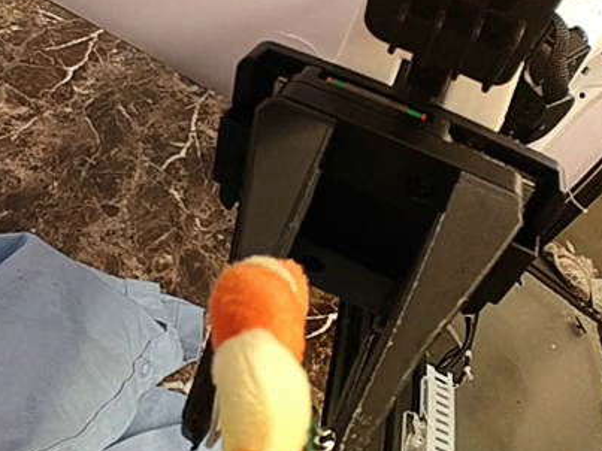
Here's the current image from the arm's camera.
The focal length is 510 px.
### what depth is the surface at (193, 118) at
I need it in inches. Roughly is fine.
Estimated at 24 inches.

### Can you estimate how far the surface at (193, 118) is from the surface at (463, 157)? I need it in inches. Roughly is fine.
roughly 20 inches

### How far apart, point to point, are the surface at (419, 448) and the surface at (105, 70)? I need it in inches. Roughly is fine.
About 21 inches, straight-line.

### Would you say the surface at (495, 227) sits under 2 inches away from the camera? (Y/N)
N.

